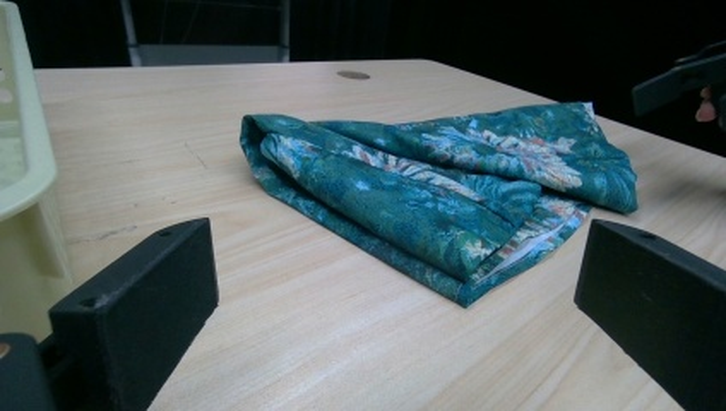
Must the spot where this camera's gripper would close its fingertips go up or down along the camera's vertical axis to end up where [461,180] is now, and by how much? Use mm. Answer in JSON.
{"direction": "up", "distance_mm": 25}

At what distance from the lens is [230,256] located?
0.613 ft

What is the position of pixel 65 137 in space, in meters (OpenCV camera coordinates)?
(-0.219, -0.050, 0.272)

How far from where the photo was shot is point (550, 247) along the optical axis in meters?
0.23

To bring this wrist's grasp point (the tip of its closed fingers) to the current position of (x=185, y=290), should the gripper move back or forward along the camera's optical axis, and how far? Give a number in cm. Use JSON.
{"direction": "back", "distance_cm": 3.7}

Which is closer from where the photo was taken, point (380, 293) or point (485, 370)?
point (485, 370)

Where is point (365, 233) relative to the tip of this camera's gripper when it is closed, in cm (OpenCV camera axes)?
(-0.8, 1.0, 9.9)

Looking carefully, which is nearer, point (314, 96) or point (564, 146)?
point (564, 146)

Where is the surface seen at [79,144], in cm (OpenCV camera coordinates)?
(-20.4, -4.4, 26.6)

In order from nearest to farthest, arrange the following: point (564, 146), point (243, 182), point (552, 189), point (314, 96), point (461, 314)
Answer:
1. point (461, 314)
2. point (243, 182)
3. point (552, 189)
4. point (564, 146)
5. point (314, 96)

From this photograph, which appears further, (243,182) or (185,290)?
(243,182)

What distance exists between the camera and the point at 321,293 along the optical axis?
0.568ft

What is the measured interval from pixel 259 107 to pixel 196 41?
1.80 meters

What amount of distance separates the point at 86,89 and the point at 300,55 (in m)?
1.94

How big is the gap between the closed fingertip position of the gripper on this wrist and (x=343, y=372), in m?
0.07

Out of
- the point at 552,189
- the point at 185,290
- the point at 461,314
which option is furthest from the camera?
the point at 552,189

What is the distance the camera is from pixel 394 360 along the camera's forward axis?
0.15m

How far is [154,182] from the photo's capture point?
23.6 cm

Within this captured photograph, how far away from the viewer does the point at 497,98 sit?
54.1 cm

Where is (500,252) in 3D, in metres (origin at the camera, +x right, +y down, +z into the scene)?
(0.081, 0.028, 0.216)

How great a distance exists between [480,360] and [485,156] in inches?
7.06

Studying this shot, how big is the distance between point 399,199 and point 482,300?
0.07 meters

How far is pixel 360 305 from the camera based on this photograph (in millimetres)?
169

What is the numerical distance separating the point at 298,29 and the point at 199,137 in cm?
200.2

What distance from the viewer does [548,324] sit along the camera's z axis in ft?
0.57

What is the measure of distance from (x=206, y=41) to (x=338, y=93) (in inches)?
69.10

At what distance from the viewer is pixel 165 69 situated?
1.508 ft
